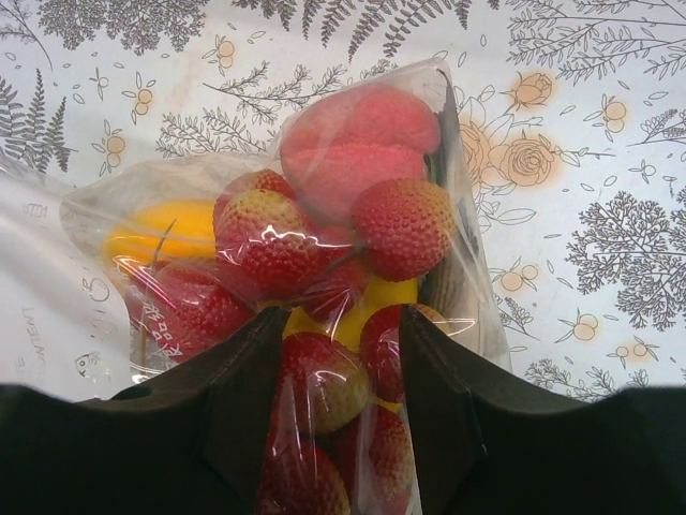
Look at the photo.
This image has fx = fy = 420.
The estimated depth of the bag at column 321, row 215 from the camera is 16 cm.
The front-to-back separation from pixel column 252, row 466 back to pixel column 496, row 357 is 13 cm.
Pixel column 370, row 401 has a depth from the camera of 15 cm.
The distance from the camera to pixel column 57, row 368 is 28 cm.
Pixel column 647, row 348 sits 23 cm from the camera.
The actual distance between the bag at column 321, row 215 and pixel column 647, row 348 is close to 20 cm.
